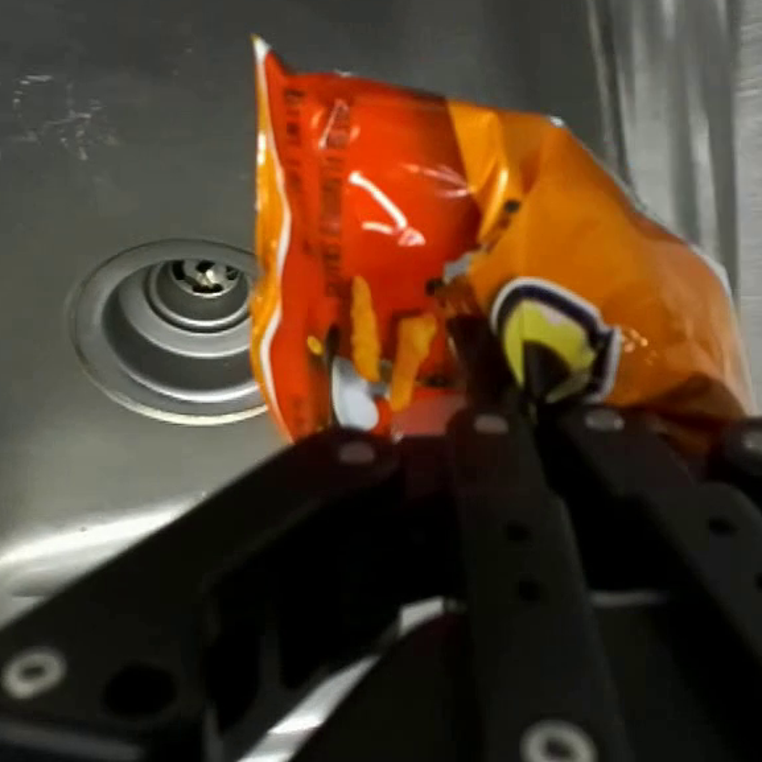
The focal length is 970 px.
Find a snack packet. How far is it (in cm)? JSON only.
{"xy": [445, 211], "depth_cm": 15.2}
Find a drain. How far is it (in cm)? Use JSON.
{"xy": [164, 297], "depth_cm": 47.7}
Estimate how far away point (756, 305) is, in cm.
26.8
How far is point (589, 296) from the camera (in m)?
0.140
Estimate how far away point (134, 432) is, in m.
0.496
